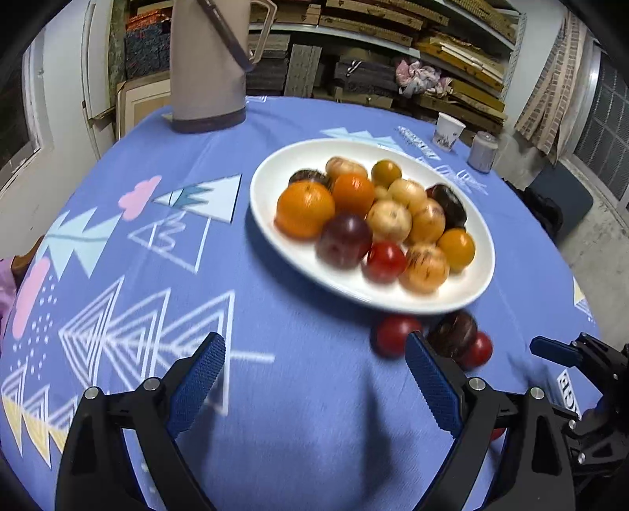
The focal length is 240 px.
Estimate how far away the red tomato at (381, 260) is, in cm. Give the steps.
Actual size ~ 3.1 cm
Edge pixels: (367, 255), (404, 269)
Size in the image = sqrt((404 - 367)**2 + (269 - 255)**2) = 40 px
Distance from the camera = focal length * actual size / size in the image = 240 * 3.1 / 40 = 18.6 cm
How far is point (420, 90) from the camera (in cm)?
100.8
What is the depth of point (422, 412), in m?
0.134
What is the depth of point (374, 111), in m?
0.579
